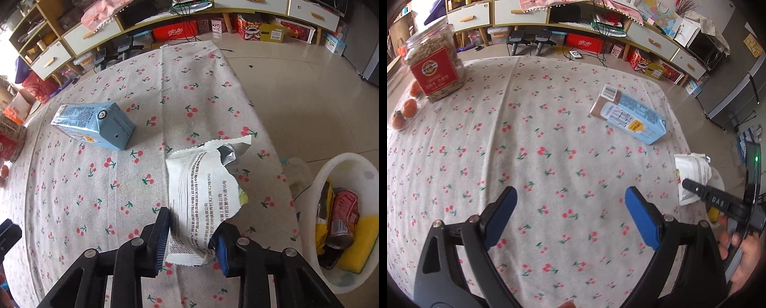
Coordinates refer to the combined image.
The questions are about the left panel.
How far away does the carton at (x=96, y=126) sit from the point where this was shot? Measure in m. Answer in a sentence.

The range from the camera to the carton at (x=96, y=126) is 0.13 meters.

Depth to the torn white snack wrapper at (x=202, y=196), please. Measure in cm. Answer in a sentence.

From where the picture was taken, the torn white snack wrapper at (x=202, y=196) is about 9 centimeters away.

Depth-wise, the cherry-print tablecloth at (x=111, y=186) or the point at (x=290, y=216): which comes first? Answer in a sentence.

Weighing the cherry-print tablecloth at (x=111, y=186) against the point at (x=290, y=216) for camera distance, the nearer is the point at (x=290, y=216).

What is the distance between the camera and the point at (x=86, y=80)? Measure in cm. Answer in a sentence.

The camera sees the point at (x=86, y=80) at a depth of 26 centimeters.

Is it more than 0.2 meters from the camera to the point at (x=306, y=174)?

yep

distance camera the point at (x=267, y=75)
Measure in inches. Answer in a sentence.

The range from the camera to the point at (x=267, y=75) is 24 inches.

